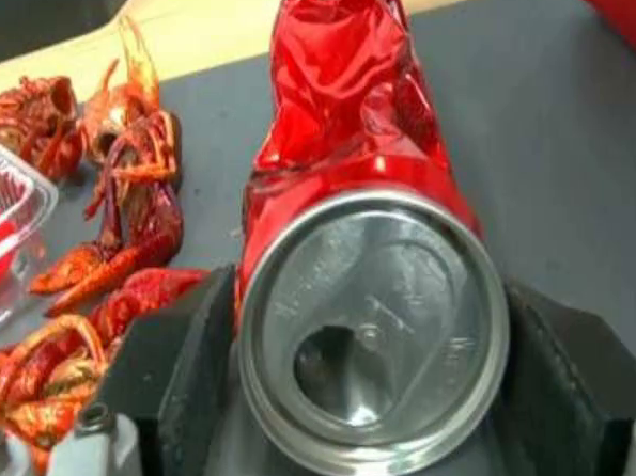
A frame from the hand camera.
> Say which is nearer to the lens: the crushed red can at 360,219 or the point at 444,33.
crushed red can at 360,219
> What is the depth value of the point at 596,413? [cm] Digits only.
7.9
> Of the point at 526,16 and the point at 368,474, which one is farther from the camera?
point at 526,16
